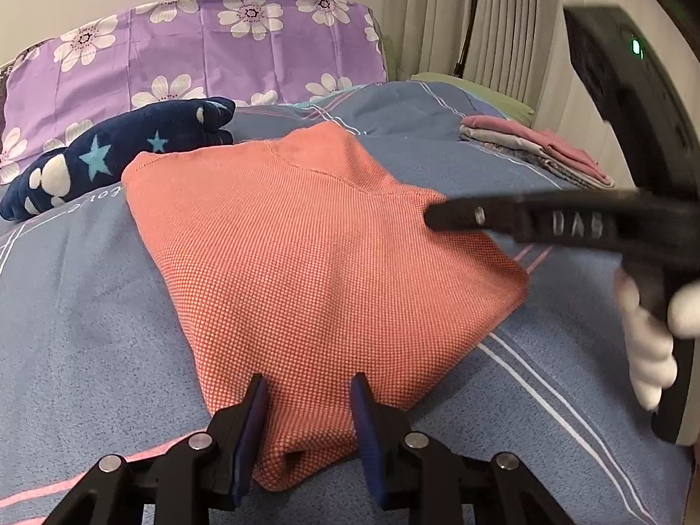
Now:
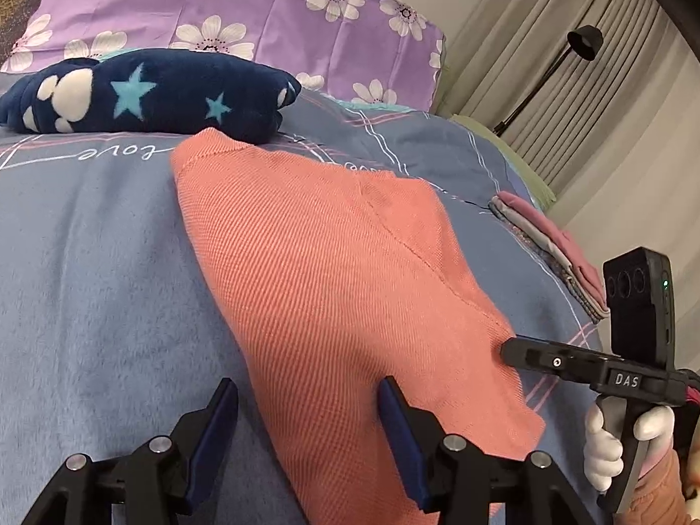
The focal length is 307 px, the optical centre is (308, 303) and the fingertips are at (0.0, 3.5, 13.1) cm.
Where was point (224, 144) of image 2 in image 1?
[151, 158]
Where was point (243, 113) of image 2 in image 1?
[176, 138]
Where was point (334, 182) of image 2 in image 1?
[247, 153]
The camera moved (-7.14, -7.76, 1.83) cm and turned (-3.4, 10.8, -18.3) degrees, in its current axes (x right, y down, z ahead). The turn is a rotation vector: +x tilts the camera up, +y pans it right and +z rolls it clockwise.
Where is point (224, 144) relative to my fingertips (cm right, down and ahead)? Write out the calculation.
In image 1: (151, 158)
Lens distortion: too large to triangulate
Depth by eye ≈ 15.9 cm
Right of the camera ≈ -4.9 cm
Down from the camera ≈ -9.4 cm
From the fingertips = (right, down, depth) − fingertips = (-4.9, -9.4, 15.9) − (0.0, 3.5, 13.1) = (-4.9, -12.9, 2.8) cm
Between the fingers? no
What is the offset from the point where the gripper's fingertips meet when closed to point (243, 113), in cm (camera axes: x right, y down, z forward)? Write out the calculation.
In image 1: (176, 138)
Lens distortion: too large to triangulate
Depth by eye ≈ 23.1 cm
Right of the camera ≈ -5.8 cm
Down from the camera ≈ -16.9 cm
From the fingertips = (right, down, depth) − fingertips = (-5.8, -16.9, 23.1) − (0.0, 3.5, 13.1) = (-5.8, -20.4, 10.0) cm
Between the fingers? no
